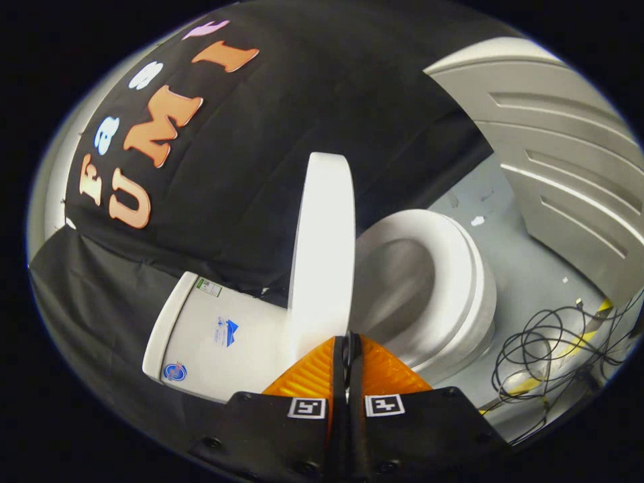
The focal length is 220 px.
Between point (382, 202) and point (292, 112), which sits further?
point (382, 202)

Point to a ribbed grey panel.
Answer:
[567, 168]

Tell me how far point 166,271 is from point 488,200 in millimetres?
2003

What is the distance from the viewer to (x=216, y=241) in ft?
3.794

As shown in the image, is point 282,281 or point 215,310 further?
point 282,281

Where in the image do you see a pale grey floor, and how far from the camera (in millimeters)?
(514,268), 564 millimeters

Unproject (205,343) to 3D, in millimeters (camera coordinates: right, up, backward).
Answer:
(-292, -276, -410)

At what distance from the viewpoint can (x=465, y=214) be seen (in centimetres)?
96.0

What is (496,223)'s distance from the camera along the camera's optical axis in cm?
75.2

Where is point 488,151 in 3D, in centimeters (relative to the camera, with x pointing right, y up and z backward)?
(104.3, 68.2, -95.9)

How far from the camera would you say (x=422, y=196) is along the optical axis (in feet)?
3.768

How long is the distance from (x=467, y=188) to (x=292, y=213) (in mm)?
1050

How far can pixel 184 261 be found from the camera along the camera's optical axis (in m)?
1.201

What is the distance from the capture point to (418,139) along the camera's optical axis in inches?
36.75

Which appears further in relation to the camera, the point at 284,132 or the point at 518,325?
the point at 284,132

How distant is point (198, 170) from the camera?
0.896 meters

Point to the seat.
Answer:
(447,268)

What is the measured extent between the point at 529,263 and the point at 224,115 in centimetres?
146.8

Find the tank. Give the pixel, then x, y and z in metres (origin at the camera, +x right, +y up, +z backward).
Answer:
(212,332), at (-0.288, -0.261, -0.453)

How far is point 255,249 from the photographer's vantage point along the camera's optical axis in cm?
123.3

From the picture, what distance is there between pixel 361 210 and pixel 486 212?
27.02 inches
